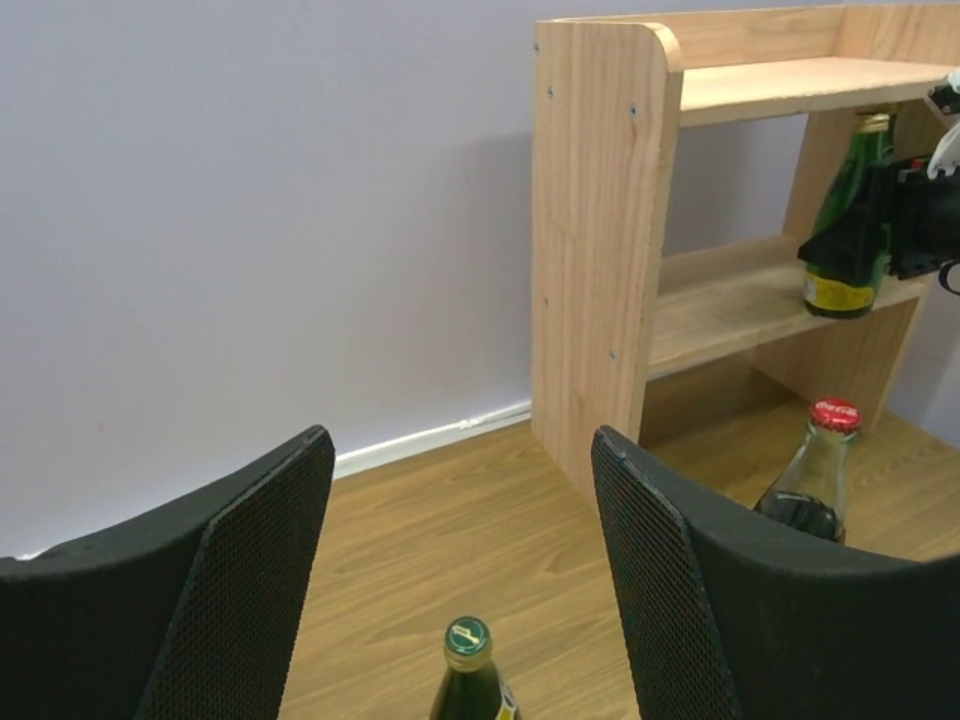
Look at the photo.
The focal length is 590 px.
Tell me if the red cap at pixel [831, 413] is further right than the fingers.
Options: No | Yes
Yes
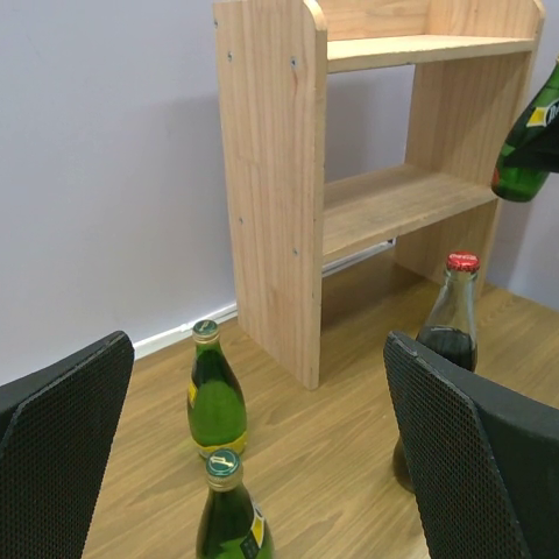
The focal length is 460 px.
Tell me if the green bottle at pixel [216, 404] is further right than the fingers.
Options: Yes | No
No
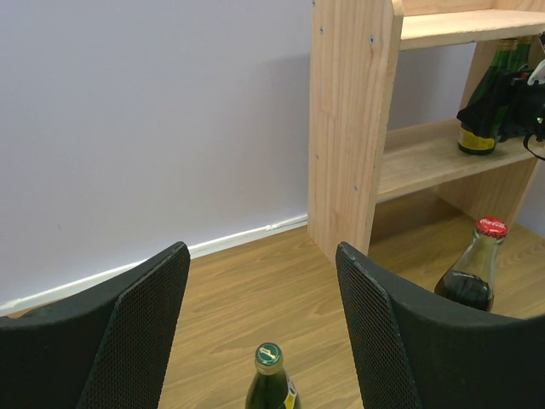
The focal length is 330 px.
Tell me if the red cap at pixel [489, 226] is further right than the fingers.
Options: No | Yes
Yes
